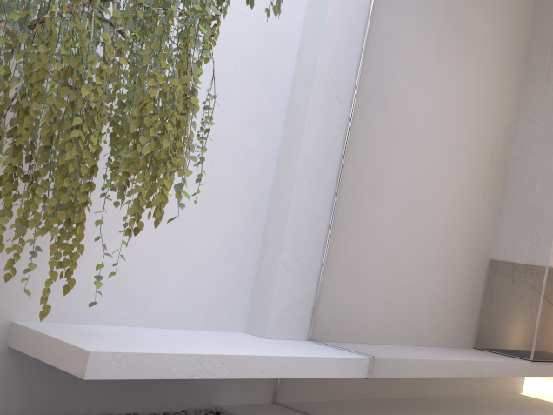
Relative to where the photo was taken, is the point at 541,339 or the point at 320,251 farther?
the point at 320,251

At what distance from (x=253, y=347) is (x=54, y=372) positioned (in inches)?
33.0

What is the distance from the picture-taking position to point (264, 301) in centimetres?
396

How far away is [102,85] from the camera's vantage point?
6.14ft

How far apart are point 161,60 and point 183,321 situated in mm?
2193

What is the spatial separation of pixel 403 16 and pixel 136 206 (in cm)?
261

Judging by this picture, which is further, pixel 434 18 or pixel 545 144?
pixel 434 18

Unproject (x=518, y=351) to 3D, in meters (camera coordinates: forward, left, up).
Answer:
(3.02, -1.05, -0.63)

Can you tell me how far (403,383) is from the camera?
137 inches

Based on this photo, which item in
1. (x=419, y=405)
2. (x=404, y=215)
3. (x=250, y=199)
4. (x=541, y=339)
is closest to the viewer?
(x=541, y=339)

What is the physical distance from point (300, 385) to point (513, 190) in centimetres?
165

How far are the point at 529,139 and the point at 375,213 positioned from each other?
38.4 inches

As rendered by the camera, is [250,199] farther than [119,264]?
Yes

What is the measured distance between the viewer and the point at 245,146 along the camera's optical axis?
157 inches

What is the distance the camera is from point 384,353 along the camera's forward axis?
11.9 feet

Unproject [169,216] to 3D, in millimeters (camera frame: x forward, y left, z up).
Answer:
(3738, 495, -47)

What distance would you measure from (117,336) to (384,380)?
126 centimetres

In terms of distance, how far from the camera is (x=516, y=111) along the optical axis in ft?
10.7

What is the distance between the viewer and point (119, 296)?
361 cm

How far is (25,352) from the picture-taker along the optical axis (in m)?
3.19

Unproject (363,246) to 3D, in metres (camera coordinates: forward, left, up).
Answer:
(3.88, -0.46, -0.21)

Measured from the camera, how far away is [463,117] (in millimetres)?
3512

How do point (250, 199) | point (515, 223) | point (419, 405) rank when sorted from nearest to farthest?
point (515, 223) < point (419, 405) < point (250, 199)
